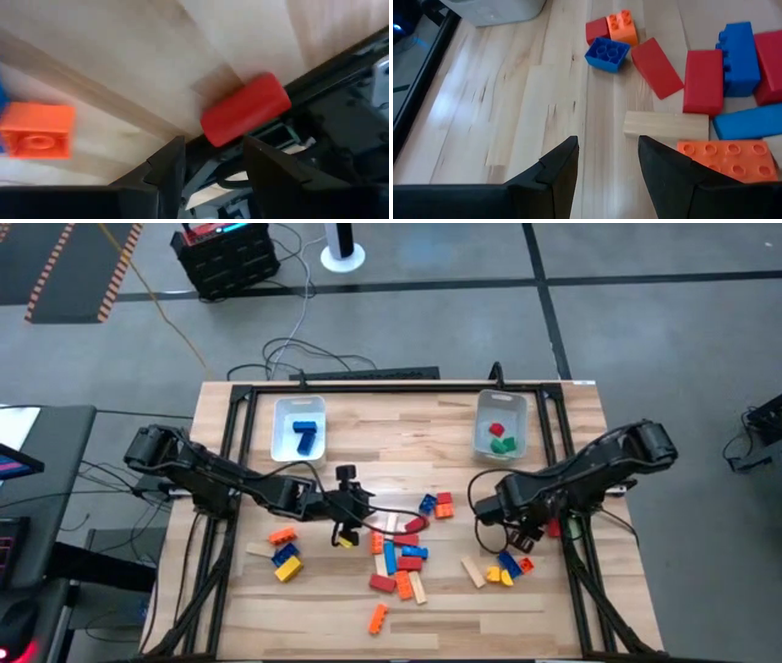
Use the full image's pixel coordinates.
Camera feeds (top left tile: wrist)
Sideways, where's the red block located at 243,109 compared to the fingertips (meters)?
0.022m to the right

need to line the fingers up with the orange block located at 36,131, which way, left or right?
left

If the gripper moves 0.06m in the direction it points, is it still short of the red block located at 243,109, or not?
nope

